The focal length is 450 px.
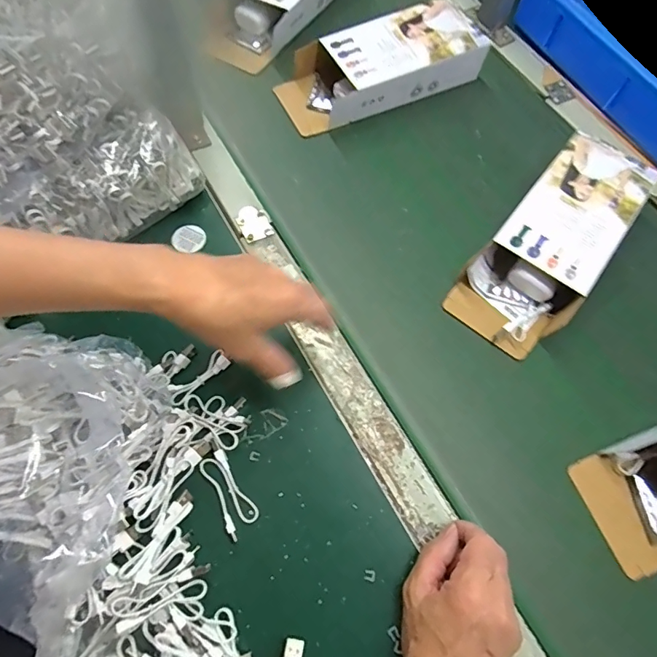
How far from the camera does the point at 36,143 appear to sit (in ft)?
1.208

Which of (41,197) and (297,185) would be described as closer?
(41,197)

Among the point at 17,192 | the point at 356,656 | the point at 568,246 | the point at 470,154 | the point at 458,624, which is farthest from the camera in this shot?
the point at 470,154

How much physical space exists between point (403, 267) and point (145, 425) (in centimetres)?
37.1

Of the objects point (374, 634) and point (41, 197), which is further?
point (41, 197)

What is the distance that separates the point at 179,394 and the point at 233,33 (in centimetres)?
50.2

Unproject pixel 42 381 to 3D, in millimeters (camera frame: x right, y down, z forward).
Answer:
(-228, 42, 356)

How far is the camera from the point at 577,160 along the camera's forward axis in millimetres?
471

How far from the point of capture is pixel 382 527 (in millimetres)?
367

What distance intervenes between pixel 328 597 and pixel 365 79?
1.710ft

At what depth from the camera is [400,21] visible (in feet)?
1.777

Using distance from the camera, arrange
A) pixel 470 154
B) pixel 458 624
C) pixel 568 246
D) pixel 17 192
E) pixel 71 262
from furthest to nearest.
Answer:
pixel 470 154
pixel 568 246
pixel 17 192
pixel 458 624
pixel 71 262

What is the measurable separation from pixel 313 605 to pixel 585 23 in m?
0.689

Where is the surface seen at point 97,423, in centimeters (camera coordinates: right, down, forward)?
(-18.6, 7.7, 36.1)

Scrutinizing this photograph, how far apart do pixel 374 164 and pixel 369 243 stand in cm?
10.0

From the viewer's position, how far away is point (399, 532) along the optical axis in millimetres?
367

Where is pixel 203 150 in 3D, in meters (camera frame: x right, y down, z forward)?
(-0.147, -0.210, 0.520)

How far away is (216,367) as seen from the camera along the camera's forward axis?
408 mm

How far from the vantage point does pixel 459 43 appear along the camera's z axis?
535 millimetres

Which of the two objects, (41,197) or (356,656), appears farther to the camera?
(41,197)

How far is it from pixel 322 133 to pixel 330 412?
1.129 ft

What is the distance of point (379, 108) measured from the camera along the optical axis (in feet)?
1.793

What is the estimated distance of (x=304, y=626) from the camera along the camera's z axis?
34.0 cm
